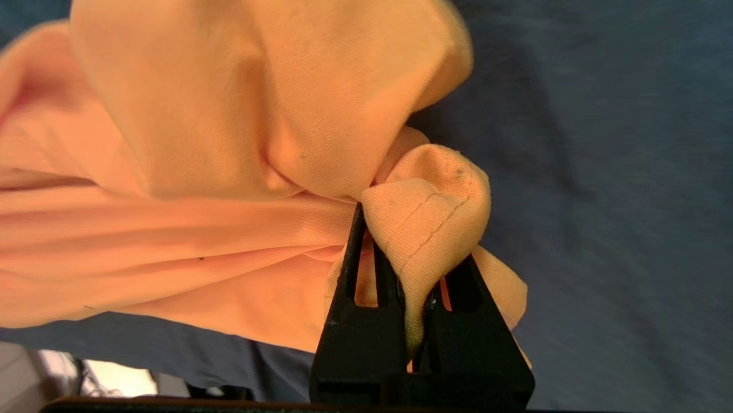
I'd like the distance from the camera to pixel (602,318). No need to be exact.
159mm

Quick sanity check: pixel (520,175) more than 360mm out from the camera?
No

distance from camera to pixel (571,283)? No need to be exact.
158mm

I want to know how far pixel (606,280) is from the camera. No need to be exact.
154mm

Estimate the camera's range to pixel (484,124). No need to be exact.
144mm

Range to pixel (484,121)? No need to be exact.
144mm

For the log: distance between pixel (484,121) and pixel (571,283)? No need to be exact.
80mm

